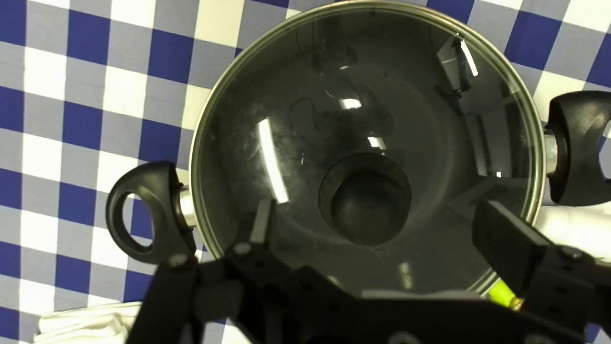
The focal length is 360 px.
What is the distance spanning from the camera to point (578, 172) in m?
0.258

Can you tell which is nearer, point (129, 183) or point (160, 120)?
point (129, 183)

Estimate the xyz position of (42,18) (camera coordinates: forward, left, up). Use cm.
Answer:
(34.6, 25.3, 14.8)

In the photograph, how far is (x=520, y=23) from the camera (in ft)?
1.074

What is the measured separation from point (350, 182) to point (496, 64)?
0.128 metres

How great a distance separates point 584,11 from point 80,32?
1.535 feet

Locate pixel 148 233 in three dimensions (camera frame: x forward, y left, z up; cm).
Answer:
(40.2, 17.6, -6.9)

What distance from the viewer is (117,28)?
344mm

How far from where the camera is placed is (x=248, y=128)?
0.249 meters

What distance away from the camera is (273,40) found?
23.4 centimetres

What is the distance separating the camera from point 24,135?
37.9 cm

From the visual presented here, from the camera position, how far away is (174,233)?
280 millimetres

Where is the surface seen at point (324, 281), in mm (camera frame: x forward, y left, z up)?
(93, -5, -28)

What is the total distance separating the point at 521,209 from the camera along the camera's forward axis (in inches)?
10.36

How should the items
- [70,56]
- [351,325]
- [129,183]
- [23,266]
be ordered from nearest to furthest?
[351,325]
[129,183]
[70,56]
[23,266]

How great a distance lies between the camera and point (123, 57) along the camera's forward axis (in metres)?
0.350

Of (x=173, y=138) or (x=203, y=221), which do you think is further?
(x=173, y=138)

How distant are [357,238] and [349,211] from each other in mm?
18

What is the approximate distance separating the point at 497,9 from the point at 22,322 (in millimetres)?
627

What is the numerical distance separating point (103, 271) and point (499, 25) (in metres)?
0.489

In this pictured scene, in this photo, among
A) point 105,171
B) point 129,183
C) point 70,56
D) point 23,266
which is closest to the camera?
point 129,183

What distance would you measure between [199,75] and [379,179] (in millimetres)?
222

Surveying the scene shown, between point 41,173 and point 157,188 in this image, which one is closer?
point 157,188
